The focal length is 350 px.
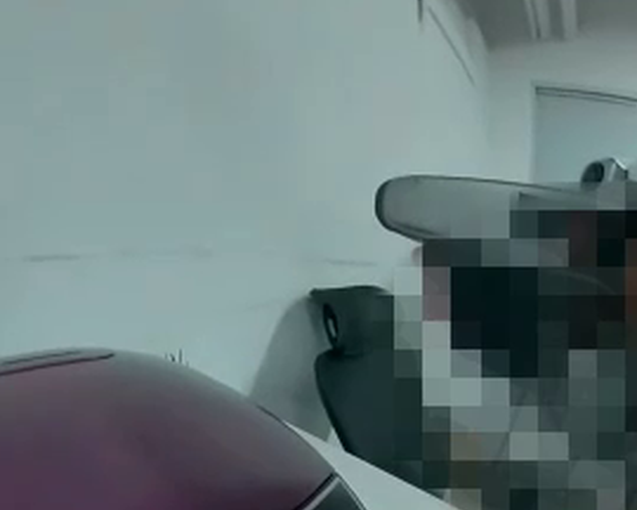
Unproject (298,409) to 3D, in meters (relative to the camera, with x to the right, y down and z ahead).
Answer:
(-0.038, 0.420, 0.945)

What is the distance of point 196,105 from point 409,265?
1054 millimetres

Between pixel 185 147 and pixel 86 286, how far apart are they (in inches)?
10.92

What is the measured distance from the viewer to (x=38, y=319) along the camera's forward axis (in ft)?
1.207

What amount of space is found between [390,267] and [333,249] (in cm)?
38.9

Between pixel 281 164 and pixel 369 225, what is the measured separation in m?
0.430

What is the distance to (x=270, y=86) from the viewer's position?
29.04 inches

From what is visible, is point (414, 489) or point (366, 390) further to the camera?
point (366, 390)

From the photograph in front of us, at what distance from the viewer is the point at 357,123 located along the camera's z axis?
40.91 inches

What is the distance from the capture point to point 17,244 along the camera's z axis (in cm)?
34.9

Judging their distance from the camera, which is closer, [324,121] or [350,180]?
[324,121]

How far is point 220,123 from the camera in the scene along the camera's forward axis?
2.084ft

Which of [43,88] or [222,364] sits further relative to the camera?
[222,364]

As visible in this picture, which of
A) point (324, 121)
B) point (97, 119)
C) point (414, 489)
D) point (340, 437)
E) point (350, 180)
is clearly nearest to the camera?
point (97, 119)

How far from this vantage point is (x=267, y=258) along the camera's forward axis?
76.8 centimetres

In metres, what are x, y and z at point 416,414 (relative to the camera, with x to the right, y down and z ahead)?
(0.296, 0.421, 0.976)

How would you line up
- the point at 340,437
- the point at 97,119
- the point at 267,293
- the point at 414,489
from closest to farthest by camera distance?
the point at 97,119, the point at 414,489, the point at 340,437, the point at 267,293

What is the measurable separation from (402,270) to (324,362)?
745 millimetres

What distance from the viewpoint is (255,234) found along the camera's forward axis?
2.394 ft

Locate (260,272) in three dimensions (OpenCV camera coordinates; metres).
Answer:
(-0.116, 0.034, 0.753)

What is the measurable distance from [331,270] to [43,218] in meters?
0.718

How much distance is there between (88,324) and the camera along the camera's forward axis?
1.412ft

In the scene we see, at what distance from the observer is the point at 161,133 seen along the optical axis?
53.3 cm
